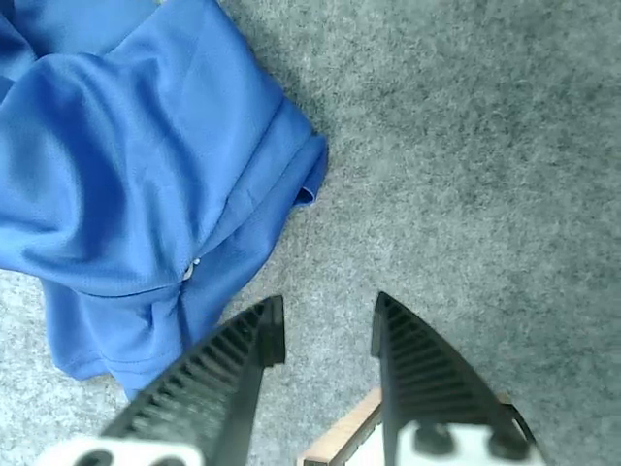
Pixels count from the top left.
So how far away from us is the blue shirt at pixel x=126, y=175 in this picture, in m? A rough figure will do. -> Around 0.19 meters
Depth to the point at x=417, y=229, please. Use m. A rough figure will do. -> Around 0.22 meters
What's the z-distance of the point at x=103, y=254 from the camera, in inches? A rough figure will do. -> Around 7 inches
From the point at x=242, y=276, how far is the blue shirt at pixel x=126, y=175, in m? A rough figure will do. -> Around 0.07 meters
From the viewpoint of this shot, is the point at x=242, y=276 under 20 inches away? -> Yes
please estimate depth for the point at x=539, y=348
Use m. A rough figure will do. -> Around 0.23 meters
